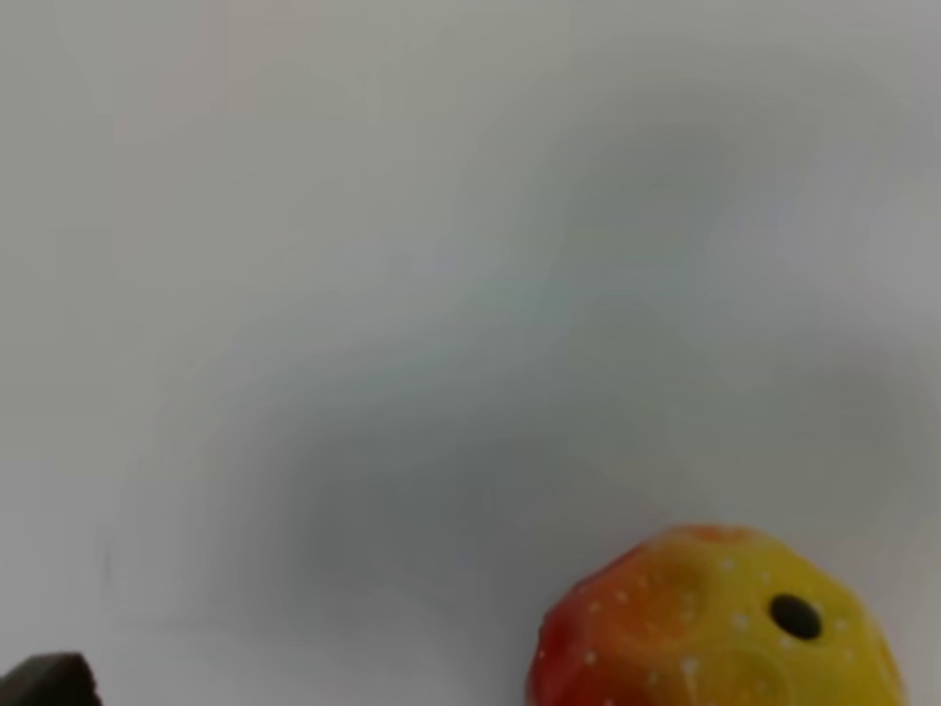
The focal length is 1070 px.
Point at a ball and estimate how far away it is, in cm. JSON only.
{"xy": [717, 694], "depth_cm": 16.3}
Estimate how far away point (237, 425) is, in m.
0.226
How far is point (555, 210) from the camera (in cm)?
25.5
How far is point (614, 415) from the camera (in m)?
0.234
